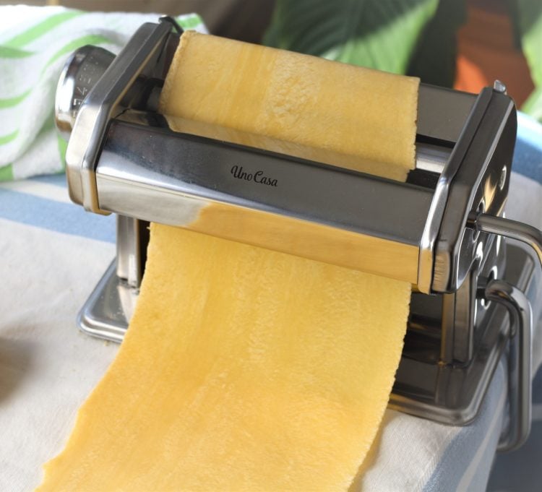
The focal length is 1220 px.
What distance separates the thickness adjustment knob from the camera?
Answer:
64.9 centimetres
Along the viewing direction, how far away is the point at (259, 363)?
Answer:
65.7 centimetres
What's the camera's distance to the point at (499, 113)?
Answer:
61.0 centimetres
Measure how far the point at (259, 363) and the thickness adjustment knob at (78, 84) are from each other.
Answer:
17.8 centimetres
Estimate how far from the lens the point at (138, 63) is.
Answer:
64.1 centimetres
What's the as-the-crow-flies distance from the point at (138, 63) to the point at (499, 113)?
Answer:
18.9 centimetres
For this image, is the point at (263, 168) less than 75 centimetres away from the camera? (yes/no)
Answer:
yes
